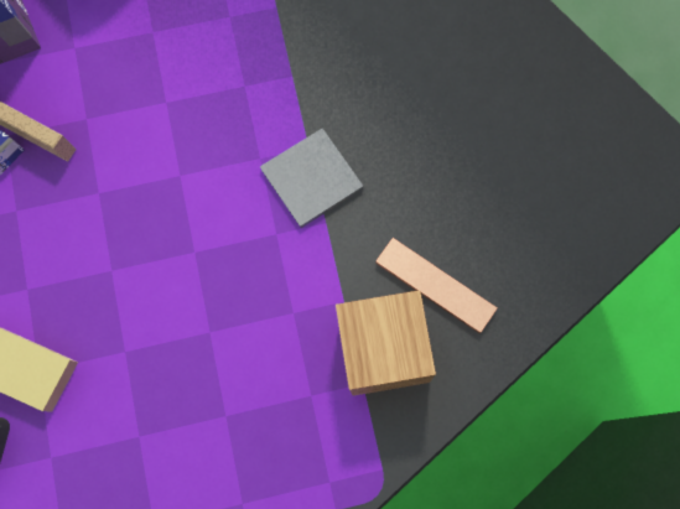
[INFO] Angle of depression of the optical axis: 74°
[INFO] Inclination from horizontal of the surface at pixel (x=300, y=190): 0°
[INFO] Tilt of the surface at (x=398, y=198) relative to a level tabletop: 0°
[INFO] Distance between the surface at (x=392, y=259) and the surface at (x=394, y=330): 3 in
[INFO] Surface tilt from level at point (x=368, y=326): 0°
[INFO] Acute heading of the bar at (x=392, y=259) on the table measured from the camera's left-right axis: 36°
